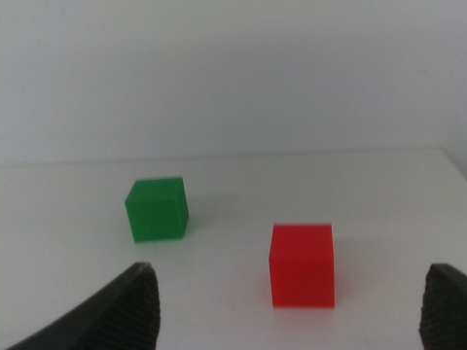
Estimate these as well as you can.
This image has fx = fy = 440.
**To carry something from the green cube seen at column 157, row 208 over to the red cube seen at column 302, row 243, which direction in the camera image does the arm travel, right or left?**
right

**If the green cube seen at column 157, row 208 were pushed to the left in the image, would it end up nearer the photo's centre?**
no

